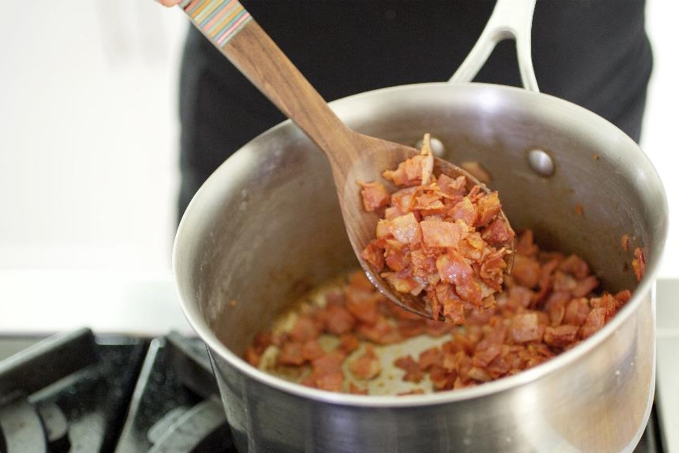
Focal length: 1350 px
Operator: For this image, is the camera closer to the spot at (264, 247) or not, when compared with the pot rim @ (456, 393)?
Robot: no
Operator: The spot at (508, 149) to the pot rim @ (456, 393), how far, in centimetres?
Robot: about 26.0 centimetres
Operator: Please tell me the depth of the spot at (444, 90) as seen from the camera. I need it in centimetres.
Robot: about 76.1 centimetres
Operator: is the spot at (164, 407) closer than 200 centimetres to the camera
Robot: yes
